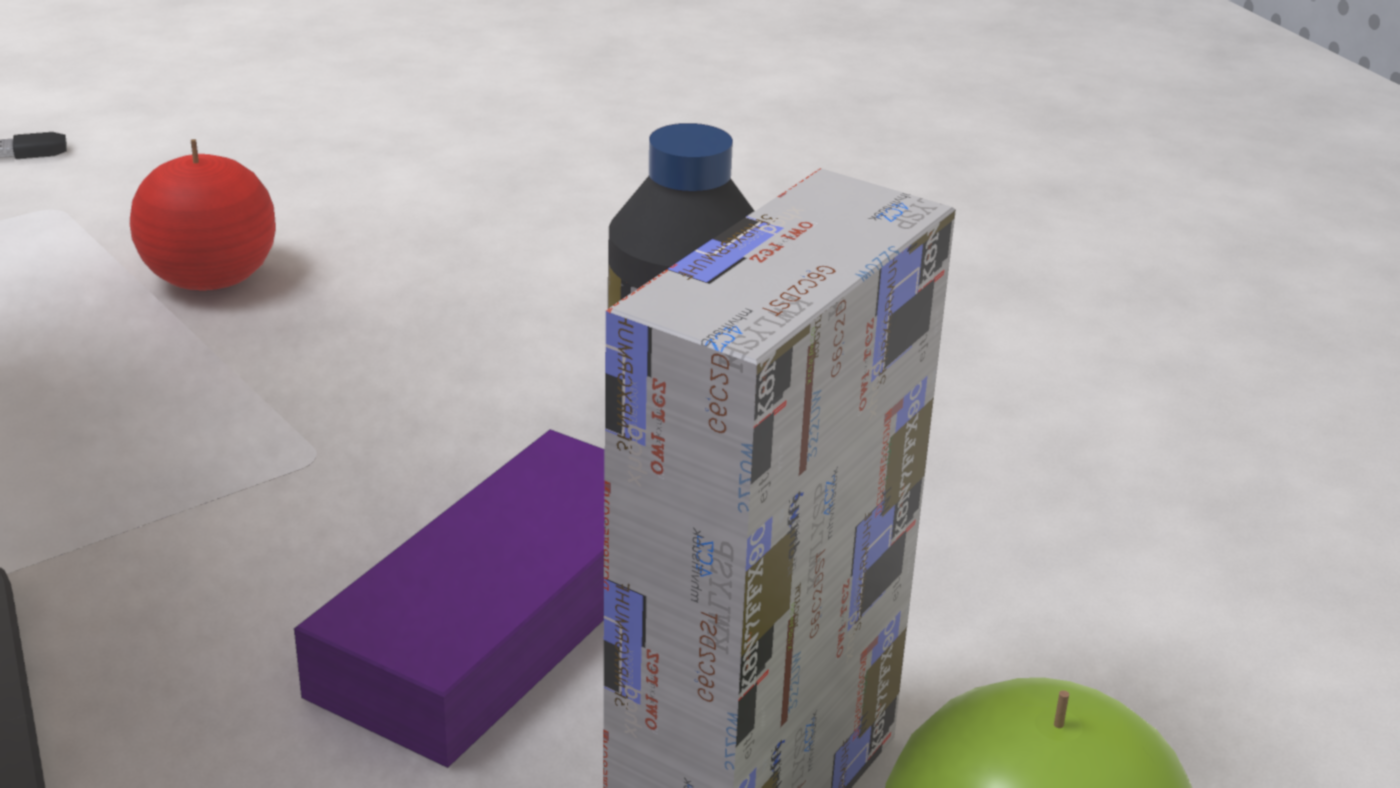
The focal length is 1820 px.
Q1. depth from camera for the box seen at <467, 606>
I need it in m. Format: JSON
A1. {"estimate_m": 0.562}

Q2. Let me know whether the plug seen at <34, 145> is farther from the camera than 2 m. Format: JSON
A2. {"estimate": false}

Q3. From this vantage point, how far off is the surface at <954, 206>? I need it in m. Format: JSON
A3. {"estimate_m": 0.884}

